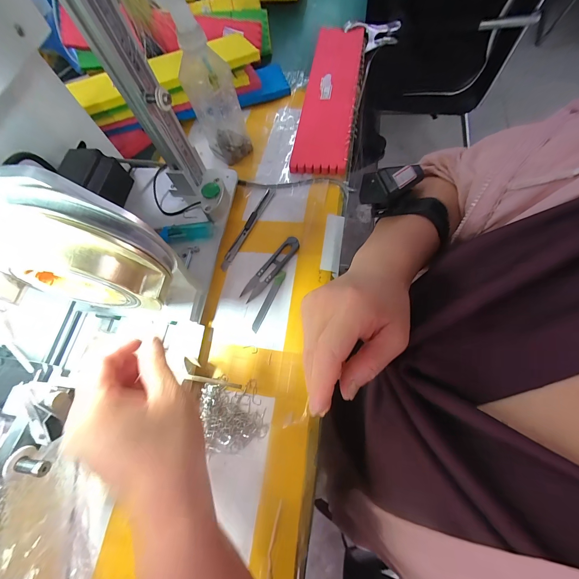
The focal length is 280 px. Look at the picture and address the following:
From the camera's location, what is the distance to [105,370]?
0.568ft

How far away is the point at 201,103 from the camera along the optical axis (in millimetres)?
374

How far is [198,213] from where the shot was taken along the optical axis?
0.38 meters

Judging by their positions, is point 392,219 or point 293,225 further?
point 293,225

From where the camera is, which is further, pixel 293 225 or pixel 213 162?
pixel 213 162

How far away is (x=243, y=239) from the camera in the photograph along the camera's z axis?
380 millimetres

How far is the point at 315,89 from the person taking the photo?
0.47m

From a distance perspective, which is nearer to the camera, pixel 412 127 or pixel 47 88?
pixel 47 88

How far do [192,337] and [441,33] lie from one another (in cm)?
96.8

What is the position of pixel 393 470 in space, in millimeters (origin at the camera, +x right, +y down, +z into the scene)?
(84, 145, 224)

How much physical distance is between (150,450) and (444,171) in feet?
1.15

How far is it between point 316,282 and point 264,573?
0.905 ft

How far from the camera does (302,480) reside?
0.868 feet

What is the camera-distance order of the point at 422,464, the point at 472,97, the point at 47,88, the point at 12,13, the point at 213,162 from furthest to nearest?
the point at 472,97, the point at 213,162, the point at 47,88, the point at 12,13, the point at 422,464

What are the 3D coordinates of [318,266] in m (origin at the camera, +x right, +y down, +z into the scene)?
(0.037, -0.029, 0.350)

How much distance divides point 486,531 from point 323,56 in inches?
23.34

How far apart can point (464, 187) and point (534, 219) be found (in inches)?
3.83

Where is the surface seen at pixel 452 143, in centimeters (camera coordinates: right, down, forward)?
(69.2, -62.3, 119.2)

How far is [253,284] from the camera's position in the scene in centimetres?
35.0

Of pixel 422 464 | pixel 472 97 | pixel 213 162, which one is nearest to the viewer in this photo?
pixel 422 464

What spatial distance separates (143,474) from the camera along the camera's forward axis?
0.488 feet

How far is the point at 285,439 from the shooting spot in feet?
0.91

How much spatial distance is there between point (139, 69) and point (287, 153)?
0.692 feet
